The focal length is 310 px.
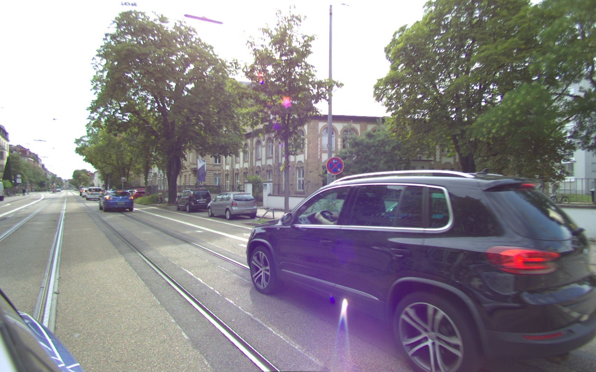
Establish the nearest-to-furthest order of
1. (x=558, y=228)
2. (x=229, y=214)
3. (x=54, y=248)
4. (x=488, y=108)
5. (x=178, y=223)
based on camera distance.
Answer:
1. (x=558, y=228)
2. (x=54, y=248)
3. (x=178, y=223)
4. (x=229, y=214)
5. (x=488, y=108)

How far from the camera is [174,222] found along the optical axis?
47.8 feet

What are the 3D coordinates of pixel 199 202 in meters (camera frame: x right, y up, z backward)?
(-6.49, -1.18, -21.32)

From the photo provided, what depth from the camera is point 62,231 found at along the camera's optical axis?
36.1 ft

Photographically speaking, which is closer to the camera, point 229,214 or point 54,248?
point 54,248

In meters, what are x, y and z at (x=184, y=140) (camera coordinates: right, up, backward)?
(-8.84, 3.49, -25.14)

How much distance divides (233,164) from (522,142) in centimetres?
3223

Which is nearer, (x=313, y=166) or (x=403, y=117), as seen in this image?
(x=403, y=117)

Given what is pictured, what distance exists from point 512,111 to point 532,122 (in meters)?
1.93

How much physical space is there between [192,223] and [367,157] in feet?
42.7

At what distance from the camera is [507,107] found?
49.5 feet

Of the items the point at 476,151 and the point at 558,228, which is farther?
the point at 476,151

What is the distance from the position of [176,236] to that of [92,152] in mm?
51751

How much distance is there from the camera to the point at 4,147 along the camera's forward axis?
260 feet

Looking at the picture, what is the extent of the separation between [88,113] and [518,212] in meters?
31.7

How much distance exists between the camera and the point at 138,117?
31.2m

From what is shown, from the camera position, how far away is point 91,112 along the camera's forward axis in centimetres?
2688

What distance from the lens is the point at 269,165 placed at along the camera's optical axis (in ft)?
111

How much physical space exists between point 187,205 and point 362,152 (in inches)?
506

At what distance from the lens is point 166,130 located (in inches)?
1051

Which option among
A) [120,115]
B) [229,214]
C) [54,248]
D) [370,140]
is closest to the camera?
[54,248]

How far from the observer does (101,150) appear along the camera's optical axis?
161 ft

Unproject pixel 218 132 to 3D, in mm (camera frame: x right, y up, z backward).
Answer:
(-5849, 3995, -24043)
